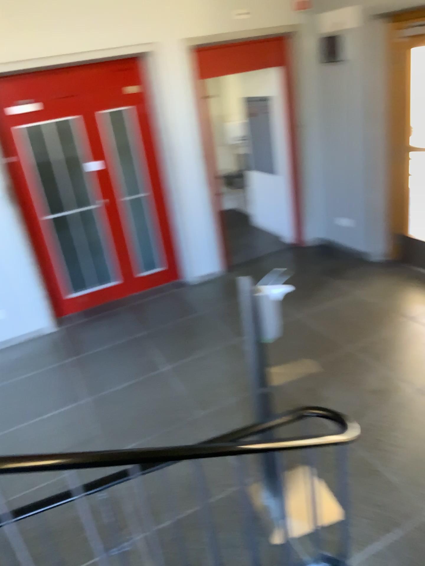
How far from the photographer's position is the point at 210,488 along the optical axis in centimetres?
267

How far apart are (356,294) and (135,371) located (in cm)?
222

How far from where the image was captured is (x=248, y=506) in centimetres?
256

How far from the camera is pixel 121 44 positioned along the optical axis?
170 inches

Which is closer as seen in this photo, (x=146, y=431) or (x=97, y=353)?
(x=146, y=431)

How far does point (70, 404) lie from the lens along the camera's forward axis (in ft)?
11.9

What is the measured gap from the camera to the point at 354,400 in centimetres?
320

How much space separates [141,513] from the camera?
2.62 m

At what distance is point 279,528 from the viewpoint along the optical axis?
7.76 feet

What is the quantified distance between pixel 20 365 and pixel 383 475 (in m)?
3.14

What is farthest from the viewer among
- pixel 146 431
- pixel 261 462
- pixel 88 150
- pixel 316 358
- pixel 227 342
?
pixel 88 150

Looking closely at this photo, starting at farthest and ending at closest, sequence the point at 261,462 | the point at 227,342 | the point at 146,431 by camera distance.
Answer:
1. the point at 227,342
2. the point at 146,431
3. the point at 261,462

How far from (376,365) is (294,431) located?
114cm

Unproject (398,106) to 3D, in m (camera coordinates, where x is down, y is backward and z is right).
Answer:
(-1.59, -4.41, 1.73)

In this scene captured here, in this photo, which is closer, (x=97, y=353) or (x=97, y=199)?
(x=97, y=353)

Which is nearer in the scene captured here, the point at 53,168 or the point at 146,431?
the point at 146,431

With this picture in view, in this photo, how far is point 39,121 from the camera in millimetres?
4430

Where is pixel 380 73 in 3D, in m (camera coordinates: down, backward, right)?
(-1.92, -4.47, 1.59)

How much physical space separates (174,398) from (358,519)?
1563 mm

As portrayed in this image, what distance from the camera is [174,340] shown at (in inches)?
168

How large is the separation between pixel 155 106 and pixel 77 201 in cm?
122

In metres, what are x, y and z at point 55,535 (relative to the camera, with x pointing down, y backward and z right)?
(1.40, -2.58, -0.85)

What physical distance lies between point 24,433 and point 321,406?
6.88 ft
